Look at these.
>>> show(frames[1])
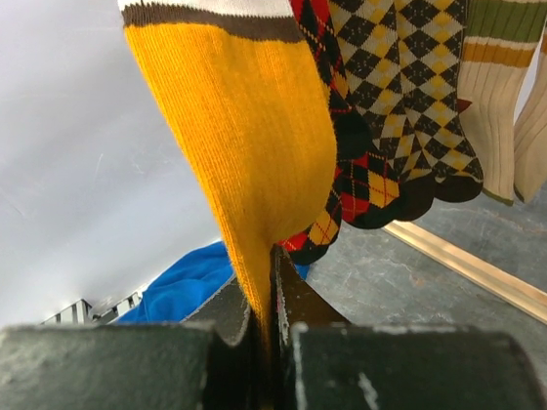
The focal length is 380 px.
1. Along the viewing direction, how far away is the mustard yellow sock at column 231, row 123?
9 cm
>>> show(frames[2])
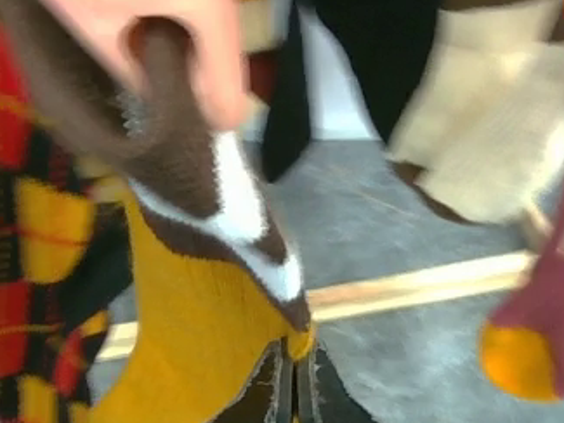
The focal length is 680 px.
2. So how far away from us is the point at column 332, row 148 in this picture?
69 cm
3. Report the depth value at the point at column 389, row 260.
61 cm
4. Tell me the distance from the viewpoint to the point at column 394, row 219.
64 cm
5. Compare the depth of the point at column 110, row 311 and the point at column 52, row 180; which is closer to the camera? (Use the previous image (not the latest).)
the point at column 52, row 180
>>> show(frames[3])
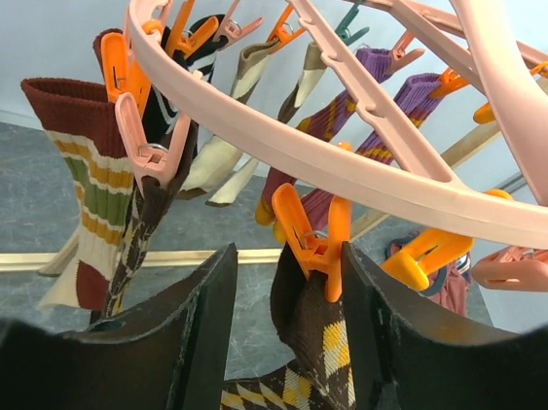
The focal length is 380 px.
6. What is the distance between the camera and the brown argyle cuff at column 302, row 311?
18 cm
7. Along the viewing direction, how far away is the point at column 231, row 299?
13 cm
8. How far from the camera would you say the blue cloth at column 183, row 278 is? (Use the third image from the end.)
60 cm
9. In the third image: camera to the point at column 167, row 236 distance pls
63 cm
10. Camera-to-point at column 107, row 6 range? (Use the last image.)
50 cm
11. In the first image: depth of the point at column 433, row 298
47 cm
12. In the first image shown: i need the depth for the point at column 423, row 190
45 cm
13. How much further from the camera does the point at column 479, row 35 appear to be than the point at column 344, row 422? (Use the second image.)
29 cm
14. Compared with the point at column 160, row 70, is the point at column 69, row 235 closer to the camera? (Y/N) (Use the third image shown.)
N
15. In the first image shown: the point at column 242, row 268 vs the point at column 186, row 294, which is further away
the point at column 186, row 294
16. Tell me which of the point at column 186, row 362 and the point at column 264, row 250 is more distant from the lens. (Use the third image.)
the point at column 264, row 250
